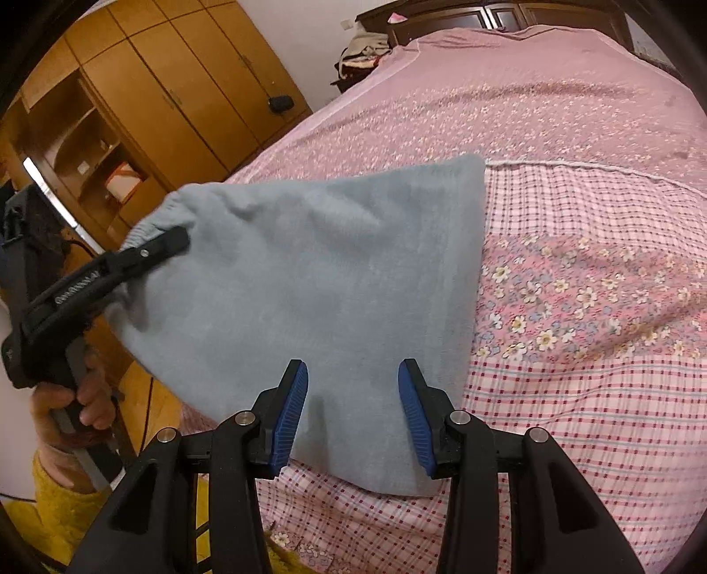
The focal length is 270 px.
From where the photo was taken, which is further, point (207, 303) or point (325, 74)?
point (325, 74)

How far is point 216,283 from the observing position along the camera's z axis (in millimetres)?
191

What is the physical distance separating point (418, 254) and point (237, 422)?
4.90 inches

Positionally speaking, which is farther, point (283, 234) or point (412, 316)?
point (283, 234)

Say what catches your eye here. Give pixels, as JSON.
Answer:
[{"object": "bed", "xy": [575, 220]}]

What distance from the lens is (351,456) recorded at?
0.382 feet

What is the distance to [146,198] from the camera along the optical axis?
1.358 metres

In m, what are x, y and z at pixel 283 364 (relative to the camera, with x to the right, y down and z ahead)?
(-0.040, 0.040, 0.153)

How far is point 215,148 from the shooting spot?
5.309ft

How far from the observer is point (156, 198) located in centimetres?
140.8

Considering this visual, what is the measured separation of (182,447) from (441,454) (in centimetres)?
7.7

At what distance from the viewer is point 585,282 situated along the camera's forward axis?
0.099 m

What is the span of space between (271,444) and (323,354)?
0.264 feet

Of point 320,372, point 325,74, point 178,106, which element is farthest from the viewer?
point 325,74

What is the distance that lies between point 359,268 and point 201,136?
2081 mm

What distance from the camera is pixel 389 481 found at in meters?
0.103

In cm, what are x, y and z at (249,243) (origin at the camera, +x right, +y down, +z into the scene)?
(-8.0, -4.2, 19.9)

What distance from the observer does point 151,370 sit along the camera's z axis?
0.172 m
